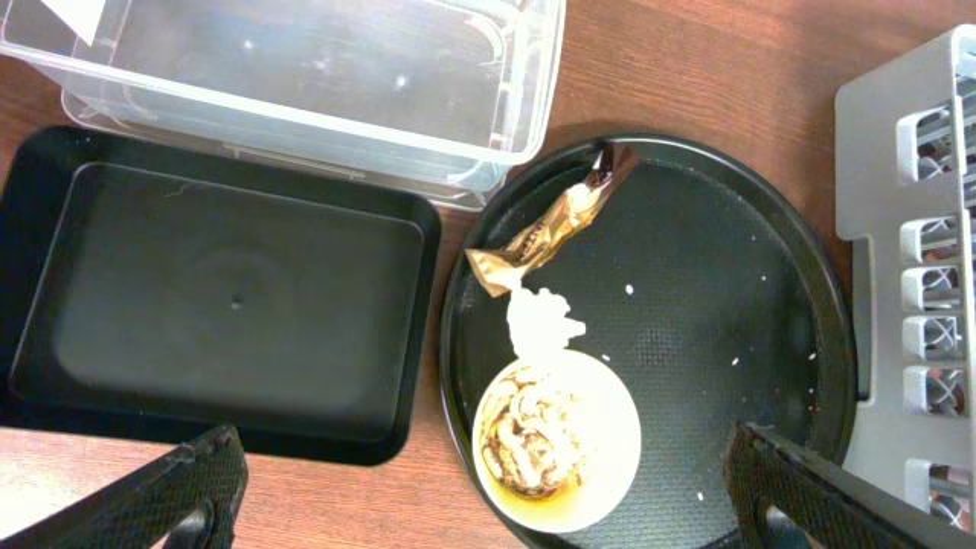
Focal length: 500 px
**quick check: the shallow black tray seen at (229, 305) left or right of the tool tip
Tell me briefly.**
left

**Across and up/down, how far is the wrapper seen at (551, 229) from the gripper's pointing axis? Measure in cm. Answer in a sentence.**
The alignment correction needed for the wrapper seen at (551, 229) in the gripper's frame is 4.8 cm to the right and 6.7 cm down.

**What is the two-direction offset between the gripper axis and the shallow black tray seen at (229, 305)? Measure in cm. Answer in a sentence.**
The gripper should go 18.5 cm to the left and 10.2 cm down.

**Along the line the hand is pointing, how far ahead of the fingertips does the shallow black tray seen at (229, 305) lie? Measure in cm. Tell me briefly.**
Roughly 23.5 cm ahead of the tips.

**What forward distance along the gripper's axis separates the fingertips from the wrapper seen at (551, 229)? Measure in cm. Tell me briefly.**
Roughly 29.5 cm.

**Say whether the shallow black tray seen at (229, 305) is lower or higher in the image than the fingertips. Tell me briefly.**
In the image, the shallow black tray seen at (229, 305) appears higher than the fingertips.

